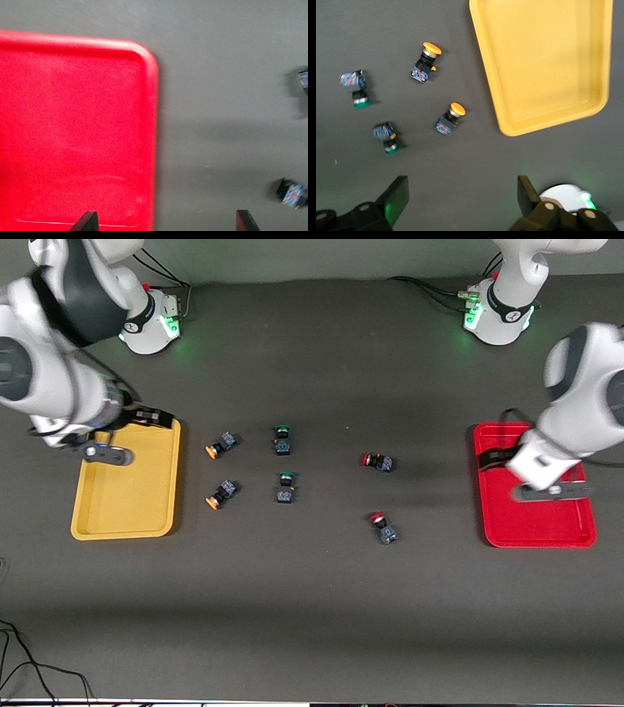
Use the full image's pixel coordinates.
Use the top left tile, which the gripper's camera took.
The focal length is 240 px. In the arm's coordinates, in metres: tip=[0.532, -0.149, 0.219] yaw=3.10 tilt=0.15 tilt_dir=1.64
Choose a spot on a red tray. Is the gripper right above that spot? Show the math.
Red tray: pixel (65, 139)
Where the gripper would land: (174, 142)
Offset right in the image ≈ -0.174 m
Offset up in the image ≈ 0.009 m
Image right, in the arm's axes = (cos(yaw), sin(yaw)) = (cos(3.10), sin(3.10)) = (-0.999, 0.042)
Image up, in the arm's axes = (-sin(yaw), cos(yaw)) = (-0.042, -0.999)
Move = offset right * image right + offset up * image up = -0.174 * (-0.999, 0.042) + 0.009 * (-0.042, -0.999) = (0.173, -0.016) m
Goal = tip + move = (0.532, -0.149) + (0.173, -0.016) = (0.705, -0.165) m
Distance to move = sqrt(0.173^2 + (-0.016)^2) = 0.174 m
Lined up (within 0.02 m)? 0.174 >= 0.02, so no
